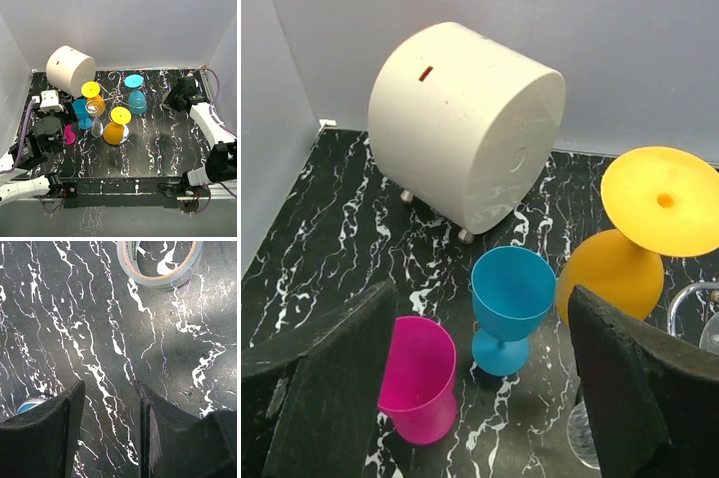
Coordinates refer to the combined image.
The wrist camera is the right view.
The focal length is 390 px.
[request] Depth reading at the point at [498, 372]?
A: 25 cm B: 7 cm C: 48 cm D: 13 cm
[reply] C: 48 cm
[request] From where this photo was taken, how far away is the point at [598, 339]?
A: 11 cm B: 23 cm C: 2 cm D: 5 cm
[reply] A: 11 cm
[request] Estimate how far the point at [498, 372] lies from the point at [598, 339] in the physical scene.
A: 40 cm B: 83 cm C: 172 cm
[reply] A: 40 cm
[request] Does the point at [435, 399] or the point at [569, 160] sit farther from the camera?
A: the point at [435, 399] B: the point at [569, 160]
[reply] B: the point at [569, 160]
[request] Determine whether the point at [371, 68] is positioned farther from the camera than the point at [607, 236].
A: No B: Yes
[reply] B: Yes
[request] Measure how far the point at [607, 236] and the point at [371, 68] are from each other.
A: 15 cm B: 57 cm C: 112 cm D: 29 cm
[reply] B: 57 cm
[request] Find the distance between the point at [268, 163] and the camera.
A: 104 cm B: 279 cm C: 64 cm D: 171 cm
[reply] C: 64 cm
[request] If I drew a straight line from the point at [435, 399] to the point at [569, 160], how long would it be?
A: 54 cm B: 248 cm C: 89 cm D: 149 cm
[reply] A: 54 cm
